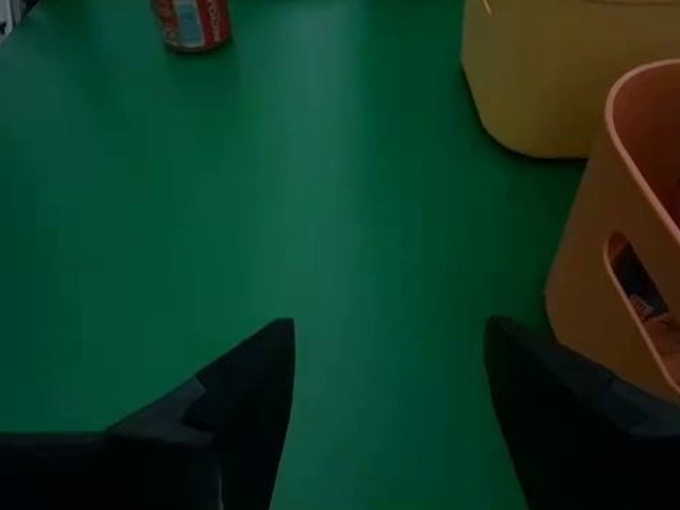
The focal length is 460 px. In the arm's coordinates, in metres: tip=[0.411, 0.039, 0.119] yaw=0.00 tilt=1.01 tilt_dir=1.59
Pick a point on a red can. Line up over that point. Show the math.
Red can: at (194, 26)
Going straight down, the gripper lands at: (368, 462)
Offset right in the picture ≈ -0.135 m
Offset up in the picture ≈ 0.334 m
Picture right, in the arm's axes = (cos(yaw), sin(yaw)) = (cos(0.00), sin(0.00)) = (1.000, 0.000)
Picture up, in the arm's axes = (-sin(yaw), cos(yaw)) = (0.000, 1.000)
Move = offset right × picture right + offset up × picture up = -0.135 × (1.000, 0.000) + 0.334 × (0.000, 1.000) = (-0.135, 0.334) m
Goal = tip + move = (0.411, 0.039) + (-0.135, 0.334) = (0.276, 0.373) m
Distance to move = √((-0.135)² + 0.334²) = 0.360 m
Lined up before moving (within 0.02 m)? 0.360 ≥ 0.02, so no
